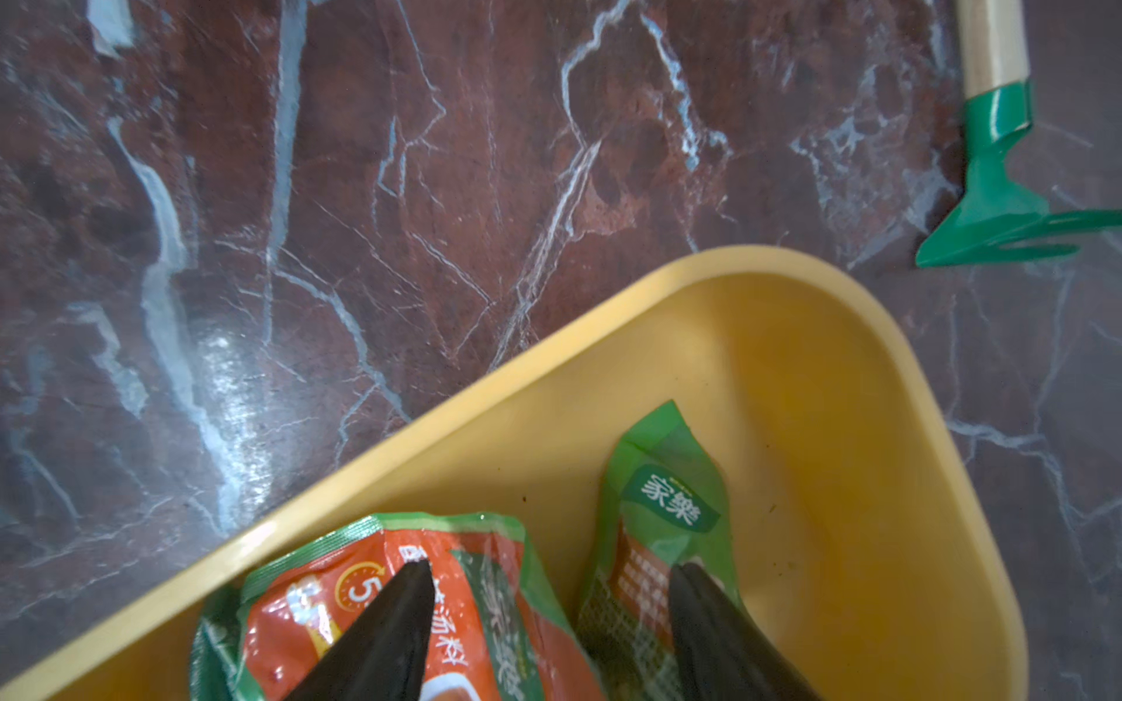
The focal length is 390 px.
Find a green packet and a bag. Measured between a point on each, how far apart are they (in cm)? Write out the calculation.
Green packet: pixel (664, 500), depth: about 12.9 cm
Bag: pixel (504, 651), depth: about 10.5 cm
Difference across the image: about 5.7 cm
Depth difference = 12.9 - 10.5 = 2.4 cm
Total distance = sqrt(difference across the image^2 + depth difference^2) = sqrt(5.7^2 + 2.4^2) = 6.2 cm
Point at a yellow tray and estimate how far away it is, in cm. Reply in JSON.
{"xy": [843, 531], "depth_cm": 13.4}
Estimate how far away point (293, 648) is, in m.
0.121
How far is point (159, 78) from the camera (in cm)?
12.3
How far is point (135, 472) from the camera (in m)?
0.127
